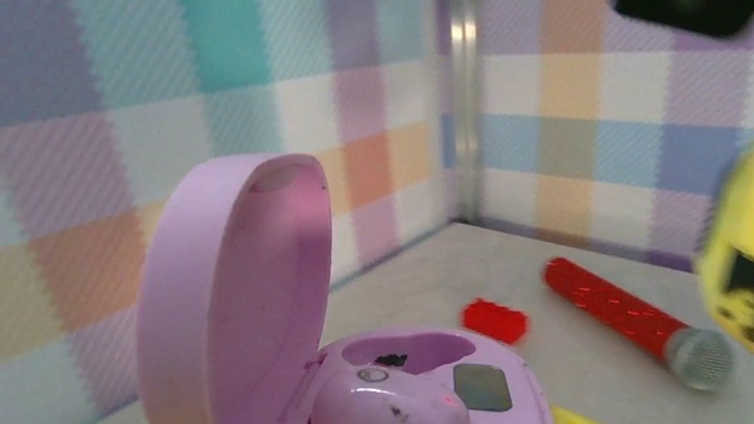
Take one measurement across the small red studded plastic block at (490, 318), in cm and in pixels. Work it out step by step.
True span ≈ 6.9 cm
Opposite edges: (464, 308), (526, 332)
Apparent span = √((526 - 464)² + (332 - 308)²) = 66 px
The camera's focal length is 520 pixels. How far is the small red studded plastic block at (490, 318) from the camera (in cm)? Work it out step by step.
Depth = focal length × true span / apparent span = 520 × 6.9 / 66 = 54.4 cm
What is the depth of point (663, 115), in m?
0.658
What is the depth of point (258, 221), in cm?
7.5
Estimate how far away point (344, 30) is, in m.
0.619
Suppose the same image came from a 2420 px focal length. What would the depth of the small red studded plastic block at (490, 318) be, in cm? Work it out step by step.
Depth = focal length × true span / apparent span = 2420 × 6.9 / 66 = 253.0 cm
